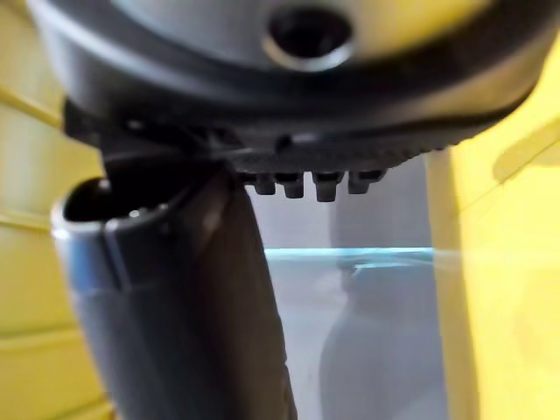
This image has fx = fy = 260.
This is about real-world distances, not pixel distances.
- spatial distance point <289, 405> to point <101, 194>: 9.1 cm
- depth order point <91, 261> vs point <529, 396> - farther: point <529, 396>
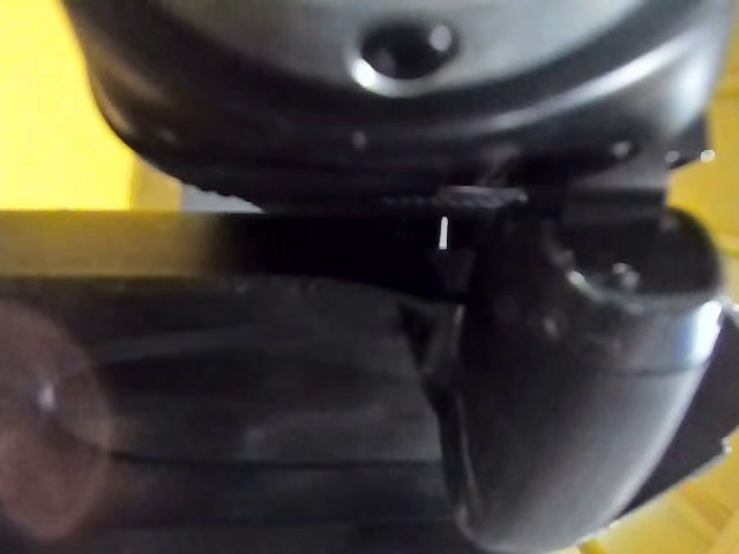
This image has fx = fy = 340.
- spatial distance point <81, 525> to point <477, 216>: 12.9 cm
- depth order point <81, 525> vs point <475, 366> - farther: point <81, 525>
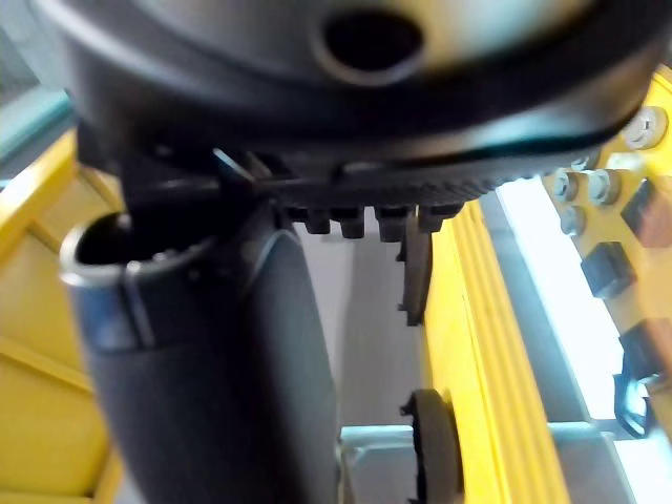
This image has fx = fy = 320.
- spatial distance point <485, 374> to point <302, 264>: 26.5 cm
- depth order point <485, 374> vs point <455, 212> - farther: point <485, 374>
